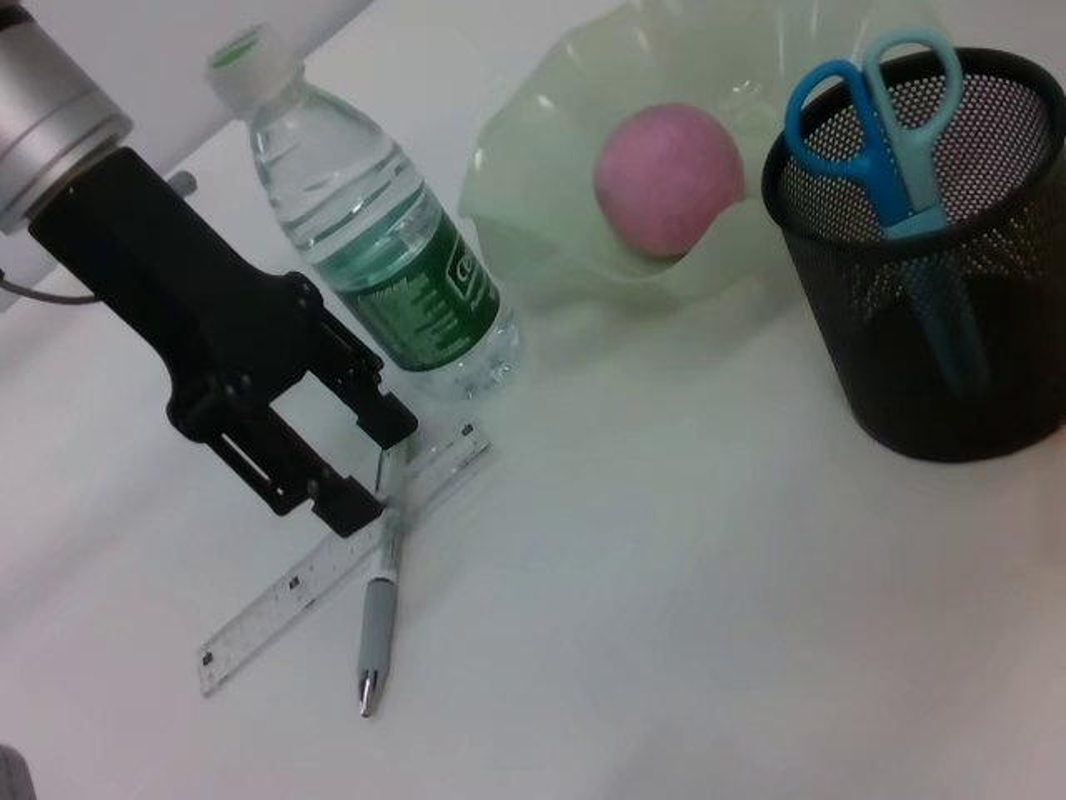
Looking through the camera, the bottle is about 39.6 centimeters away.
To grasp the bottle, the gripper must open about 5.8 centimeters.
In real life, the bottle is about 18.0 centimeters long.
Looking through the camera, the scissors @ <905, 199> is about 31.2 centimeters away.
